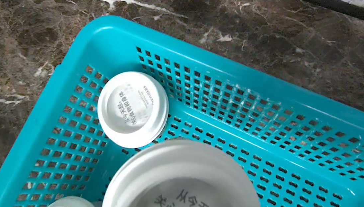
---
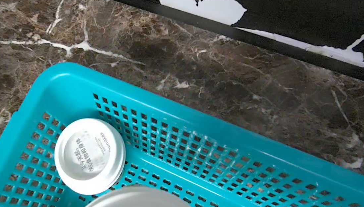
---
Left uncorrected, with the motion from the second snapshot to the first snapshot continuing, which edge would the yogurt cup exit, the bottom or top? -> top
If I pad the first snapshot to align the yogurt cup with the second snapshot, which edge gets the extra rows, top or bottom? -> top
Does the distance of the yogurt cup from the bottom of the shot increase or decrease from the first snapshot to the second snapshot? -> decrease
